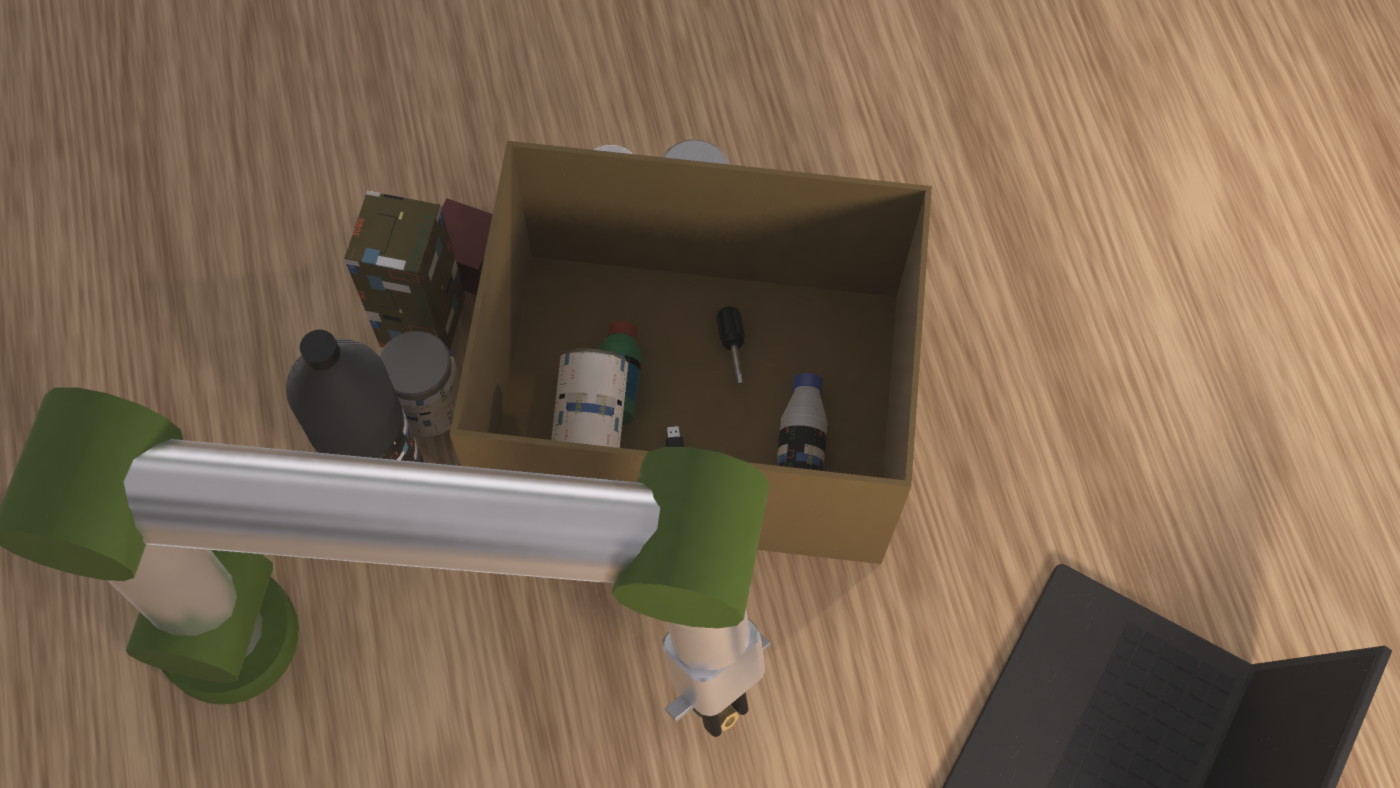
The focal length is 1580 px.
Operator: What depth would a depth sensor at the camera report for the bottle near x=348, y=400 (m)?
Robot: about 1.34 metres
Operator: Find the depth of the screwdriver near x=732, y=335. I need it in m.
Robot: about 1.62 metres
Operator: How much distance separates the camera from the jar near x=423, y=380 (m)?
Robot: about 1.52 metres
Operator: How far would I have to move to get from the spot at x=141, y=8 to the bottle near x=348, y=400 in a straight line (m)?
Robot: about 0.73 metres
